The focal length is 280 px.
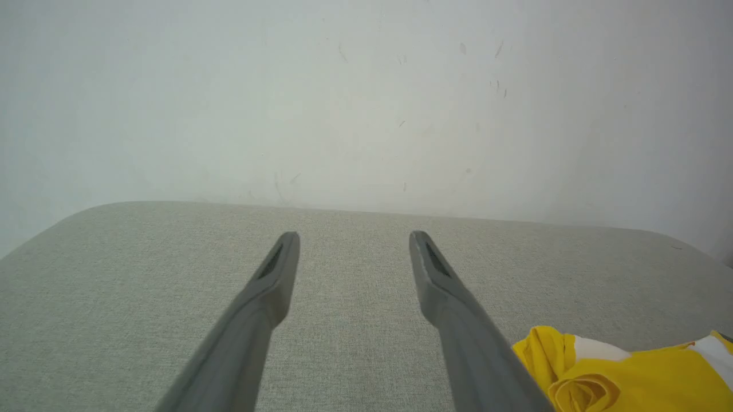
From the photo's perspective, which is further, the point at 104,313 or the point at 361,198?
the point at 361,198

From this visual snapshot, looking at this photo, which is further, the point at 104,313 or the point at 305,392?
the point at 104,313

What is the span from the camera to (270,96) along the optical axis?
19.92 inches

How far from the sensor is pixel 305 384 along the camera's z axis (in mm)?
200

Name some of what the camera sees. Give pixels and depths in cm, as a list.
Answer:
- garment [618,372]: 18.2 cm
- pale wall [366,86]: 49.9 cm

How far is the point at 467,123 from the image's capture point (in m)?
0.537

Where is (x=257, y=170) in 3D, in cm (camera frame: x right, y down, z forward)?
(-21.8, -5.9, 58.1)

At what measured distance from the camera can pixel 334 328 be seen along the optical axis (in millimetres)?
242

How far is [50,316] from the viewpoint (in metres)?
0.234

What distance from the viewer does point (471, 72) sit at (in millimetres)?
493

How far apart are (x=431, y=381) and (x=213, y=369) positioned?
0.201 meters

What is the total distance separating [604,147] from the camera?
0.568m

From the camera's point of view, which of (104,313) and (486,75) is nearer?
(104,313)

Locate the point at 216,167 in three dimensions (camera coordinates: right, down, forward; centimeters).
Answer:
(-30.1, -6.6, 57.6)

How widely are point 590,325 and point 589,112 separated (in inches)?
17.78

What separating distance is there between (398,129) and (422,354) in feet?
1.330

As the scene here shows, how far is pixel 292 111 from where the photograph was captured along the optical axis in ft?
1.707

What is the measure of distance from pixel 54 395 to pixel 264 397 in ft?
0.476
